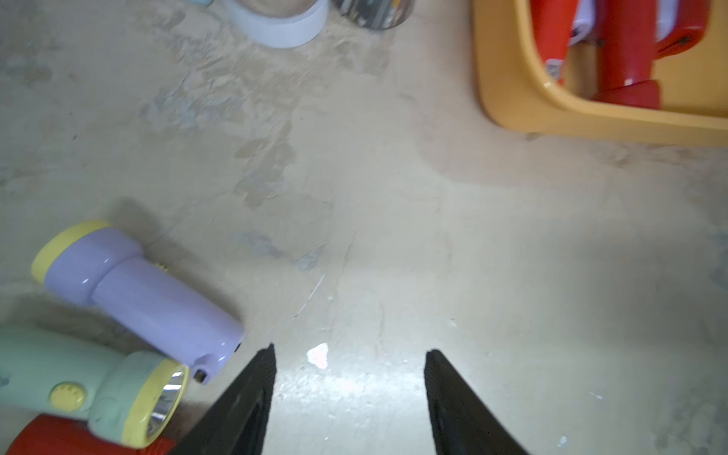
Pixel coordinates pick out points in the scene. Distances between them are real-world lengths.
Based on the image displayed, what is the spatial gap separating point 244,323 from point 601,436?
325mm

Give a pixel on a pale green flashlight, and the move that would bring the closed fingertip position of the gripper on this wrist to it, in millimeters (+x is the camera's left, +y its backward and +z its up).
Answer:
(78,386), offset (156, -49, -38)

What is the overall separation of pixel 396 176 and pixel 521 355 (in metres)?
0.185

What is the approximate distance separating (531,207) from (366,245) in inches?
6.42

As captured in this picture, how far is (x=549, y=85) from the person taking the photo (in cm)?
17.1

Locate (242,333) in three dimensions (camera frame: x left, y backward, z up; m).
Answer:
(0.076, -0.175, -0.073)

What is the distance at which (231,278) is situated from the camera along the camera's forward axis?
0.642 ft

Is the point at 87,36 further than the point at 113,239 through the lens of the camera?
Yes

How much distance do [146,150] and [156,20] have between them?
10.4 cm

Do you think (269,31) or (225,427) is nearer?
(225,427)

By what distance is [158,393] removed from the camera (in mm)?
152

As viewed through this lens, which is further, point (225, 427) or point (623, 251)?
point (623, 251)

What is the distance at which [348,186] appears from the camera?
0.713ft

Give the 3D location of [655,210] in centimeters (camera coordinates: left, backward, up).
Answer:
(-31.2, -26.3, 1.0)

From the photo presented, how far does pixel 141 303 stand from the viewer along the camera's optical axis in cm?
15.5

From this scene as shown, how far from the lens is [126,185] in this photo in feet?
0.629

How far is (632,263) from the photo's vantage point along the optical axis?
0.826 ft

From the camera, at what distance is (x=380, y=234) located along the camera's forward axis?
0.217 meters
